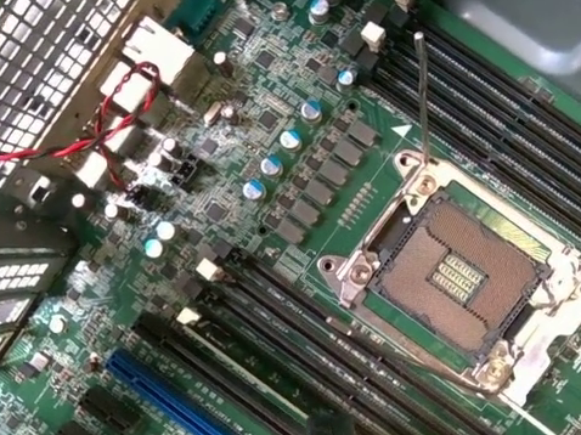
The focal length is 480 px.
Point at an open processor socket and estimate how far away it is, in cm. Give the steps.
Pixel: (461, 271)
Endpoints: (405, 354), (515, 207)
Size in pixels = √((515 − 405)² + (354 − 207)²) = 184 px
Actual size ≈ 7.8 cm
Depth = focal length × actual size / size in pixels = 480 × 7.8 / 184 = 20.3 cm
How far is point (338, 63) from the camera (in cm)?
20.8
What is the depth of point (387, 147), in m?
0.207
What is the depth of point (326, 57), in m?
0.207
